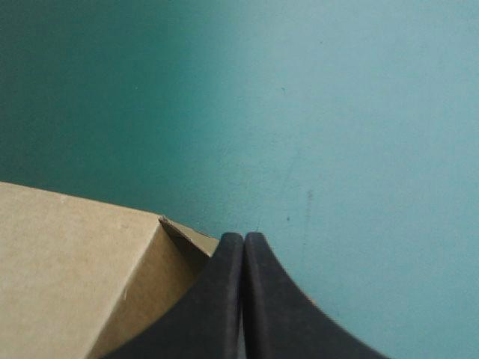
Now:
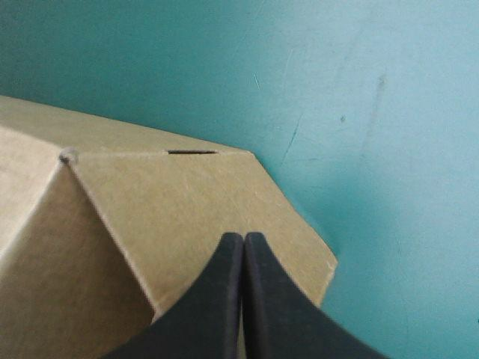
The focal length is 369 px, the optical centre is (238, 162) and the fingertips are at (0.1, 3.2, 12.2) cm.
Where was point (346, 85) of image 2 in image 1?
[288, 197]
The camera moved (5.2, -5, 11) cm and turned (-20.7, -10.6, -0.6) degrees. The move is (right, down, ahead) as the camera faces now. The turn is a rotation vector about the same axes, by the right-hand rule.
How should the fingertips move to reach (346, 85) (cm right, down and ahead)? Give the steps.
Match in image 1: (288, 197)
Lens distortion: small
With the camera's turn undone = (288, 197) rotated by (20.7, 10.6, 0.6) degrees = (364, 60)
Disparity in y = 60 - 85 = -25 px
Pixels from centre = 60 - 162 = -102 px
Depth = (focal length * move down - pixels from centre * move ahead) / disparity = (369 * (-5) - (-102) * 11) / (-25) = (-1845 - (-1122)) / (-25) = -723 / (-25) = 28.9 cm
Right of the camera ~ 8.3 cm
Down from the camera ~ -5.9 cm
From the fingertips = (right, down, depth) - fingertips = (8.3, -5.9, 28.9) - (0.1, 3.2, 12.2) = (8.2, -9.1, 16.7) cm
If I closed now, would that point be between the fingertips? no
